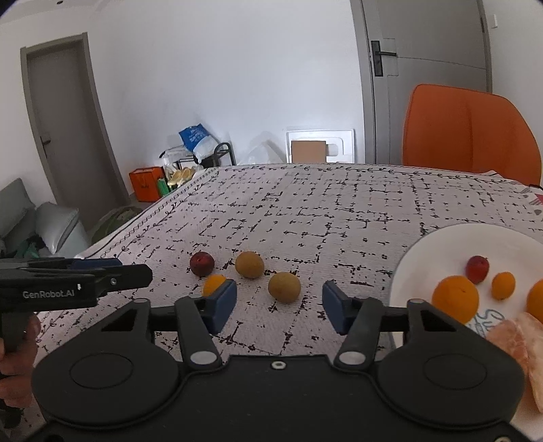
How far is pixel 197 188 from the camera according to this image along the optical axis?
46.6cm

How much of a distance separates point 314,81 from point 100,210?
7.840 feet

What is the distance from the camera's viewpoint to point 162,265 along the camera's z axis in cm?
27.5

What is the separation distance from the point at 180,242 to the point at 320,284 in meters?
0.19

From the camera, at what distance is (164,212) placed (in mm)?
404

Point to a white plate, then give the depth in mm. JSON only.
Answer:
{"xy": [441, 248], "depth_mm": 190}

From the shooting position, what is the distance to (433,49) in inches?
40.32

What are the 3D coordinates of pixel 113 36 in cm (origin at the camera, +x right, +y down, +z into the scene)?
(-160.9, -182.5, 153.7)

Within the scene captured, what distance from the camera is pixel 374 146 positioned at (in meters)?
1.52

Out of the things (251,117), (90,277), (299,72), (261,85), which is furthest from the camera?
(251,117)

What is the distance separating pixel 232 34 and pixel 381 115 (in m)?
1.16

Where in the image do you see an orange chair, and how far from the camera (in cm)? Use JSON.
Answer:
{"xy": [468, 133], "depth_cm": 53.3}

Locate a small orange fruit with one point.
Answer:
[213, 284]

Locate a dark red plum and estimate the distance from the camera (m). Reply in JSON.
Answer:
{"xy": [202, 264], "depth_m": 0.245}

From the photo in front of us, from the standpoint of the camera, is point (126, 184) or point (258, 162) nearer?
point (258, 162)

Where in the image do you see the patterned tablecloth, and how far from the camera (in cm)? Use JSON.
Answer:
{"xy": [305, 211], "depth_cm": 32.7}

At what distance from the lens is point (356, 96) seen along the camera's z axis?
1.39m

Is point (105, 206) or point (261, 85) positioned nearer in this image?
point (261, 85)

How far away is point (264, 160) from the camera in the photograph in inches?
63.81

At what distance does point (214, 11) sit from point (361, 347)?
206.0 cm

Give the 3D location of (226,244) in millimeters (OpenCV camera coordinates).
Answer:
(-61, 23, 288)

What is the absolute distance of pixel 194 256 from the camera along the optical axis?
250 mm

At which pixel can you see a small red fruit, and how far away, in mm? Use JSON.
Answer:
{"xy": [478, 269], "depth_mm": 168}
